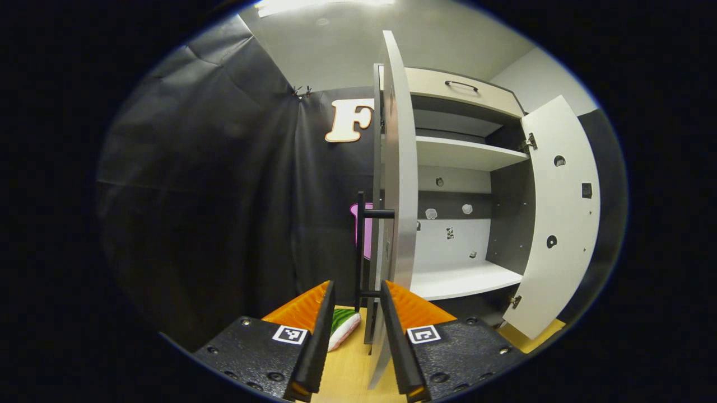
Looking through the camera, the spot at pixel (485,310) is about 47.4cm away.
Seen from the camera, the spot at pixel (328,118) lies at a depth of 81.8cm.
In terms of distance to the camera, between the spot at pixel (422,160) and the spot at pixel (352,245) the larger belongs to the spot at pixel (352,245).
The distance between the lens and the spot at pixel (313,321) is 8.0cm.
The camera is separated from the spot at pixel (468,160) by 48.0cm.
